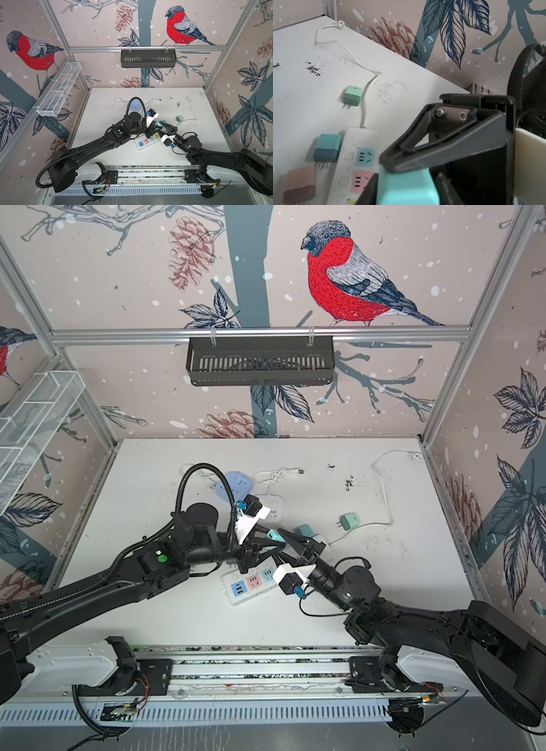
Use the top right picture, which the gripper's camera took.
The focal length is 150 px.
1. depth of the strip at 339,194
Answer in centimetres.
24.3 centimetres
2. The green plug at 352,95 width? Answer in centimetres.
4.4 centimetres
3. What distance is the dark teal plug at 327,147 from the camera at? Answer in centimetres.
28.7 centimetres
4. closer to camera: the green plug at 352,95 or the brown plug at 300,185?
the brown plug
